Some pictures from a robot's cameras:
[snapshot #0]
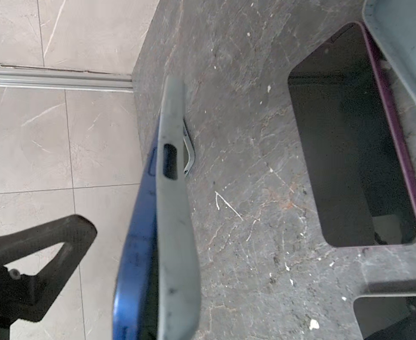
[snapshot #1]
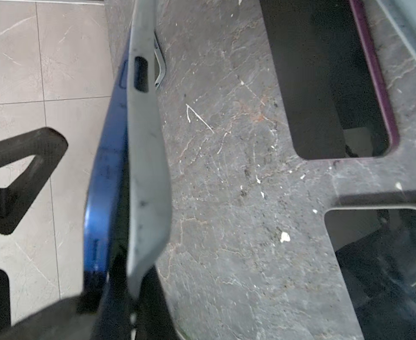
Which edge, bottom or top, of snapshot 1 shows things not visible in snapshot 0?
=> bottom
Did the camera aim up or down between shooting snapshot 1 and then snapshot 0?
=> up
